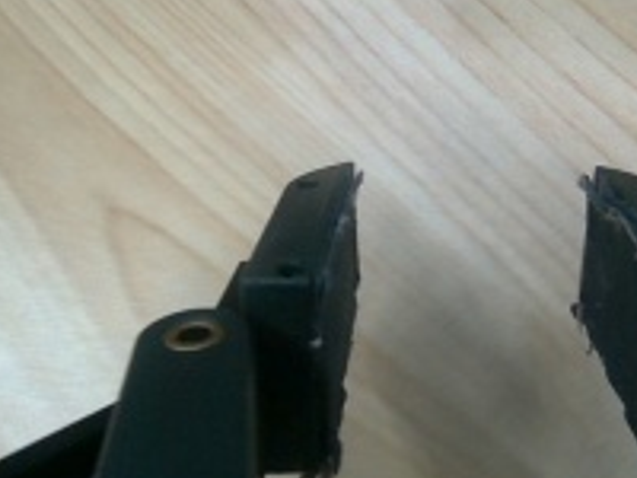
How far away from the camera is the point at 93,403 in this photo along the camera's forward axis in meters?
0.12

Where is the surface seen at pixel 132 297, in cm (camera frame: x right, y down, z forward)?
(-3.2, 1.0, 12.8)

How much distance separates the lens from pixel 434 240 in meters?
0.12

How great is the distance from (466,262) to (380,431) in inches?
1.28

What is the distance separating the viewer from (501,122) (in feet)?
0.43

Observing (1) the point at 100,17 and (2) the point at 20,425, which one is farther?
(1) the point at 100,17

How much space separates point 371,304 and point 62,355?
5.3 centimetres

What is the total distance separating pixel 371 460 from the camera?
0.368 feet

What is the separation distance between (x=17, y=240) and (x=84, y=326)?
23 millimetres

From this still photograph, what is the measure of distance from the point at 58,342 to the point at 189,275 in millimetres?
24

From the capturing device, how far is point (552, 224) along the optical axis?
0.12 m

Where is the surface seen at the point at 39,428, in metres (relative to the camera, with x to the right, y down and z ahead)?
(-0.045, 0.030, 0.120)

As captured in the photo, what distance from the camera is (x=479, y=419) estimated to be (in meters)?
0.11

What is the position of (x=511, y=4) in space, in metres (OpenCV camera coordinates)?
(0.042, -0.051, 0.143)

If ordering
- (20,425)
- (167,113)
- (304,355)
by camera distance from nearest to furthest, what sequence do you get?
(304,355), (20,425), (167,113)

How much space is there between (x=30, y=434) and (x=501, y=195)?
0.09m

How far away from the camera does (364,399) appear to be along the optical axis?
11.6cm

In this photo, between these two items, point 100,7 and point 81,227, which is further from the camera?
point 100,7

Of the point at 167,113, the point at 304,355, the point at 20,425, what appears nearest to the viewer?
the point at 304,355

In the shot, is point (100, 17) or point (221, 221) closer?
point (221, 221)

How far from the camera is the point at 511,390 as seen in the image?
0.11 metres

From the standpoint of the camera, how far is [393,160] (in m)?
0.13
